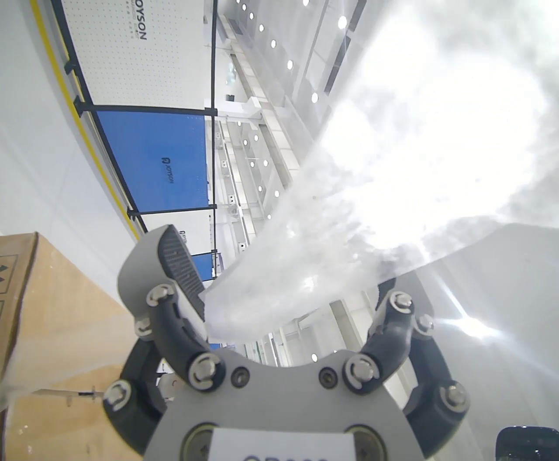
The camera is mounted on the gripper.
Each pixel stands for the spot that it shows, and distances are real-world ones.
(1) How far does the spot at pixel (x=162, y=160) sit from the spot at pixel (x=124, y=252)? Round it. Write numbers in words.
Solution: One hundred twenty-eight centimetres.
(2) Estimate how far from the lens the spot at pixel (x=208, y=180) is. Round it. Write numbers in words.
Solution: Two hundred eighty-nine centimetres.
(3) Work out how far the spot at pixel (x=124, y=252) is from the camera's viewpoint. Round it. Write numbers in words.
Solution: Two hundred sixty centimetres.
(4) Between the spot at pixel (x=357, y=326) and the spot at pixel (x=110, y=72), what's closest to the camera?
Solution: The spot at pixel (x=110, y=72).
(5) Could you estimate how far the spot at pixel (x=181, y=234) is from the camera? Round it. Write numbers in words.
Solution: Three hundred sixty-seven centimetres.
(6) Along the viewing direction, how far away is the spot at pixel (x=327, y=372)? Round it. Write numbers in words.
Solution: Six centimetres.
